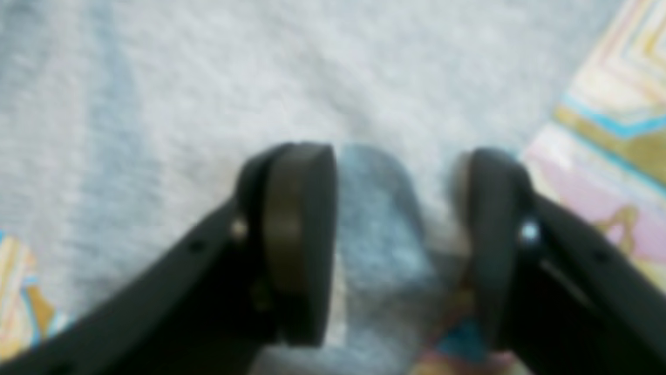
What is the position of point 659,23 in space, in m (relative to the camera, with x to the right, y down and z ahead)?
(0.078, -0.039, 0.106)

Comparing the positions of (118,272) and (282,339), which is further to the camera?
(118,272)

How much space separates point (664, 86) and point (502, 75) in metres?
0.04

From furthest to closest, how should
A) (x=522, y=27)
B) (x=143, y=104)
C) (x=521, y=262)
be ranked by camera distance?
(x=143, y=104) → (x=522, y=27) → (x=521, y=262)

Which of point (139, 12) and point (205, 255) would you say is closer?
point (205, 255)

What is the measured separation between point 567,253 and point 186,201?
114 millimetres

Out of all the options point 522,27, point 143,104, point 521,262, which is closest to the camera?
point 521,262

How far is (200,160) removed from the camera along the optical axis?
149 mm

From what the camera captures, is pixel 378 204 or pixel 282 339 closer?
pixel 282 339

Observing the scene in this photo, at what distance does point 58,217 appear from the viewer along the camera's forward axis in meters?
0.16

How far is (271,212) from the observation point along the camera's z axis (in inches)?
3.31

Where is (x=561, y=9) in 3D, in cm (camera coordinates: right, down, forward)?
(5.6, -4.4, 11.3)

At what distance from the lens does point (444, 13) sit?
12.2 cm

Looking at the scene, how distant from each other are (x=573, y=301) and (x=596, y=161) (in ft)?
0.20

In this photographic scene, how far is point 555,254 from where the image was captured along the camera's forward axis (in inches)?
3.05

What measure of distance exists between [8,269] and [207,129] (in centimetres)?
9.3

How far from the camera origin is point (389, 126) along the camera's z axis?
0.415 ft

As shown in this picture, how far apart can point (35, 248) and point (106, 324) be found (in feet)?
0.40

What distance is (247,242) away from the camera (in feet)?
0.28

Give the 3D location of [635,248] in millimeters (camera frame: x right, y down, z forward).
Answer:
(79, 16, 115)

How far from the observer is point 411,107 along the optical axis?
12.5 centimetres

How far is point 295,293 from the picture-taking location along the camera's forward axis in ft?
0.29

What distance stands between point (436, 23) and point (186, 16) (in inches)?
2.76
